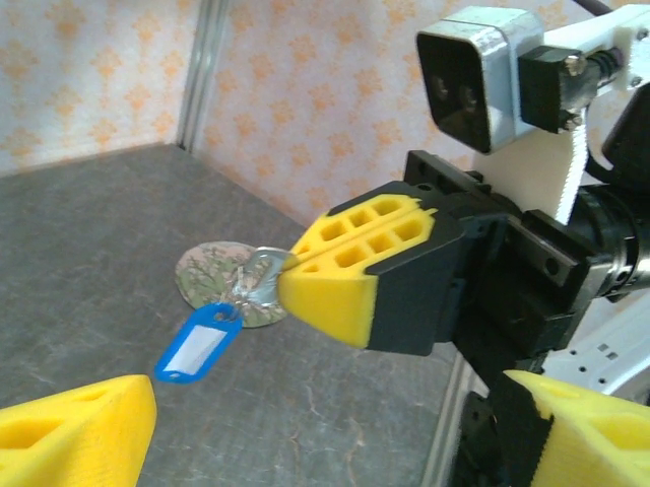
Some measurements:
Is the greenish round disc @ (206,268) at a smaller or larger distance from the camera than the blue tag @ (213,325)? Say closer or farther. Farther.
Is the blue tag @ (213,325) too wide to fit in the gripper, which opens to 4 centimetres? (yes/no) No.
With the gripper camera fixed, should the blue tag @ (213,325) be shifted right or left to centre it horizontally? Right.
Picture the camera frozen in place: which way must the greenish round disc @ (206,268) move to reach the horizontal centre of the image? Right.
